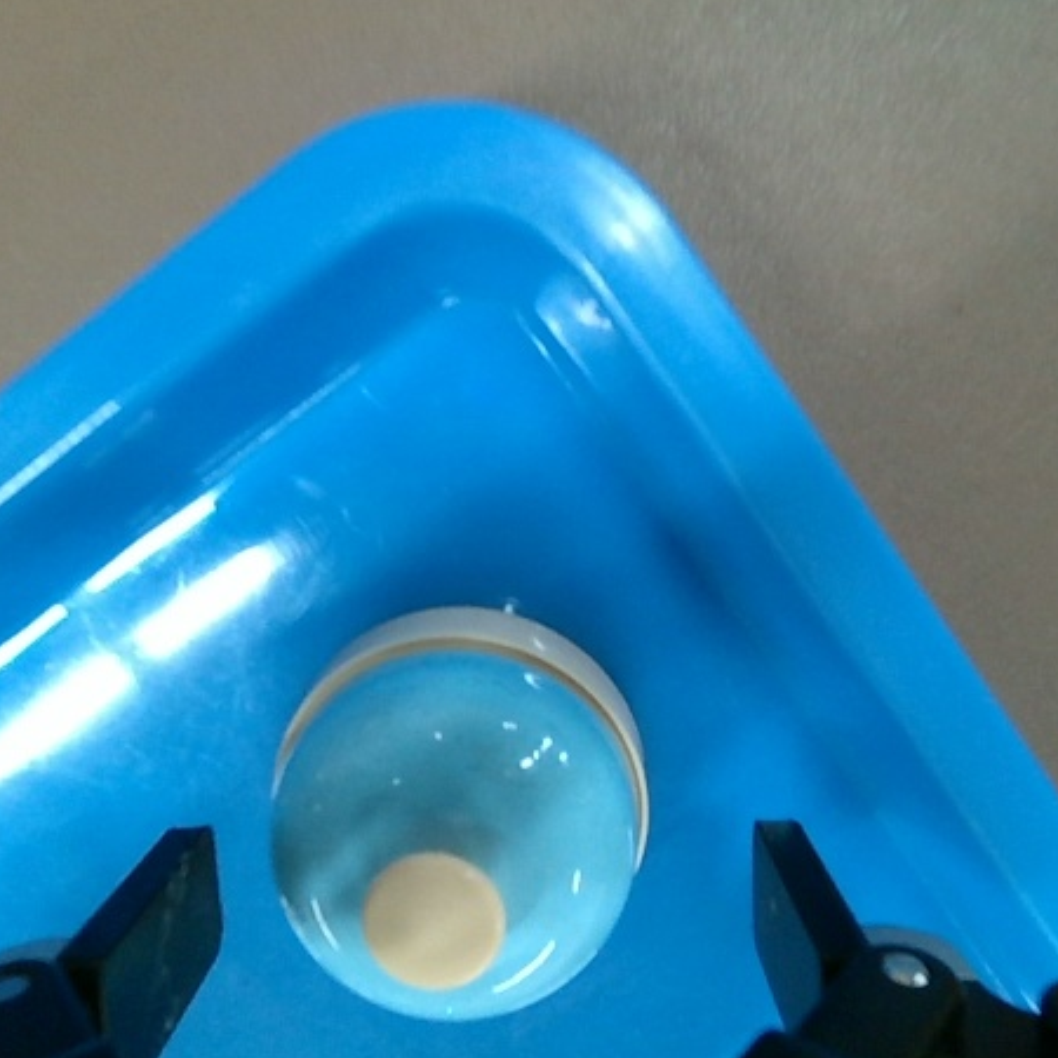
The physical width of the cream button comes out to 20 mm.
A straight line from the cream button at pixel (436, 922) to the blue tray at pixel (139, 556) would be 82 mm long.
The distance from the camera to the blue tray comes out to 160 mm.
